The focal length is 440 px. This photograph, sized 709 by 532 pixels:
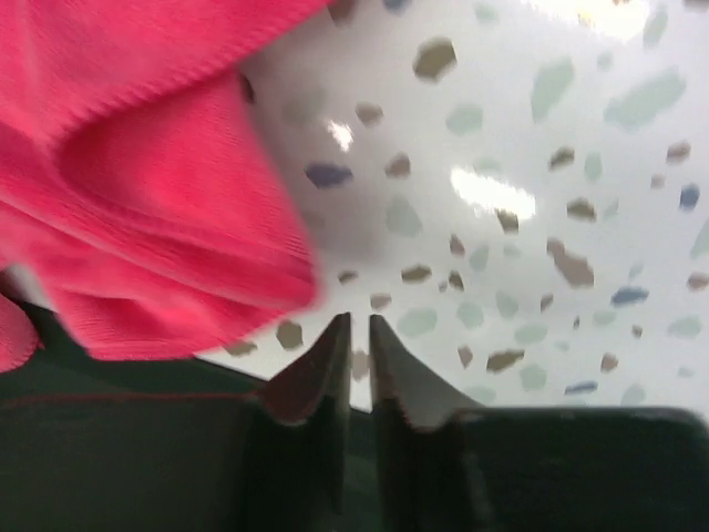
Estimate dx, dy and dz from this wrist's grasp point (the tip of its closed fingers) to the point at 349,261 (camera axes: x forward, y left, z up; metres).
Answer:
(0.055, 0.005, 0.023)

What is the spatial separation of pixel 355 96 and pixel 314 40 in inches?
0.98

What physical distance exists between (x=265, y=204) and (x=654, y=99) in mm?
147

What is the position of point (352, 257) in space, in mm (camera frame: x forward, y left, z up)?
(203, 5, 7)

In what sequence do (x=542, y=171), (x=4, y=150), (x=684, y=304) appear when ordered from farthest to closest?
(x=684, y=304)
(x=542, y=171)
(x=4, y=150)

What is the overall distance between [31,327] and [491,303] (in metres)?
0.247

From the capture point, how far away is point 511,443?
0.038 metres

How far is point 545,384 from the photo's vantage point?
23.0 centimetres

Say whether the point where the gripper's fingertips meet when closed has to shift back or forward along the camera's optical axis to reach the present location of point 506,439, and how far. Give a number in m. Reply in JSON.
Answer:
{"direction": "back", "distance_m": 0.111}

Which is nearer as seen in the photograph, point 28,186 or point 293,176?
point 28,186

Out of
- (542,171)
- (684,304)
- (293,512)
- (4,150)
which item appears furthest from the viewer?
(684,304)

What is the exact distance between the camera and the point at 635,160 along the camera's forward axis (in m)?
0.171

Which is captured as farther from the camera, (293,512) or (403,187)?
(403,187)

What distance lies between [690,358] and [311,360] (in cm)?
20.8

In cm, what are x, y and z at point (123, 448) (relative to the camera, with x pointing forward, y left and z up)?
(3.1, 1.7, -1.3)

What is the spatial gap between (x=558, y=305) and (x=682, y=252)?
0.183ft

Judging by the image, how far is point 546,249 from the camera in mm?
193

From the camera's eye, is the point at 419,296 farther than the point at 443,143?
Yes

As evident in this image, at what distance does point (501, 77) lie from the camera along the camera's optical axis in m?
0.161

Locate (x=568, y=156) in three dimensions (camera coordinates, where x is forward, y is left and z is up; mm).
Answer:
(173, -82, 46)

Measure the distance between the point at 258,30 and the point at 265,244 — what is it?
67mm

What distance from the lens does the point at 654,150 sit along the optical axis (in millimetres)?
168

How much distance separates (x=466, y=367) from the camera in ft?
0.750

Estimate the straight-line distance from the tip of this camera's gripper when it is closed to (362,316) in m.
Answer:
0.069

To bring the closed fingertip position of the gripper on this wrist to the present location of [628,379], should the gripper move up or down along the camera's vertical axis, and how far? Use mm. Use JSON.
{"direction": "down", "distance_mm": 37}

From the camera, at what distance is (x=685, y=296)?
0.198m

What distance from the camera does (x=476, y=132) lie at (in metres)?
0.171
